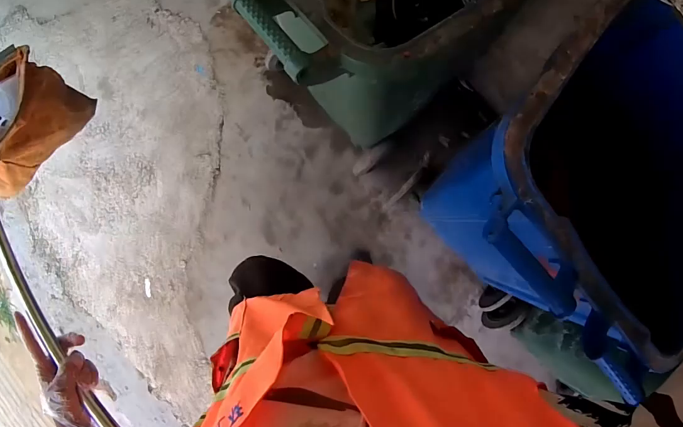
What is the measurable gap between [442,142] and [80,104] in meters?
1.390

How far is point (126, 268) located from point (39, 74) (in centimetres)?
99.2

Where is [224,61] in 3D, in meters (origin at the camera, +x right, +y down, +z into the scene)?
(-0.503, -0.635, 1.505)

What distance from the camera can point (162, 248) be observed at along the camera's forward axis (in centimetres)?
144.7

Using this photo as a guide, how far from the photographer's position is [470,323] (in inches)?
59.58

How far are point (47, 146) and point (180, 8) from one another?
1153 mm

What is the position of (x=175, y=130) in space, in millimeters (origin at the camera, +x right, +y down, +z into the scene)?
(-694, -333, 1482)

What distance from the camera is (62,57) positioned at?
1449 mm

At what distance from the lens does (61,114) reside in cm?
73.1

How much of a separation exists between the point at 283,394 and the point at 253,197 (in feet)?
4.058

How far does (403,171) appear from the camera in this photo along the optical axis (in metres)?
1.615

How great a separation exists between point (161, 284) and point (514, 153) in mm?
1413

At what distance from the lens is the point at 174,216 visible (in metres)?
1.450

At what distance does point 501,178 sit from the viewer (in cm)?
47.2

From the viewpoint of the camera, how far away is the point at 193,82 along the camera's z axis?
1.510 m

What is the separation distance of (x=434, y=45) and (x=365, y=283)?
362 millimetres

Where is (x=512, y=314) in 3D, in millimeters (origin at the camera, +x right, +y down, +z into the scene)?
(647, 402, 1349)

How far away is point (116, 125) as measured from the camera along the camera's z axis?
1.457m
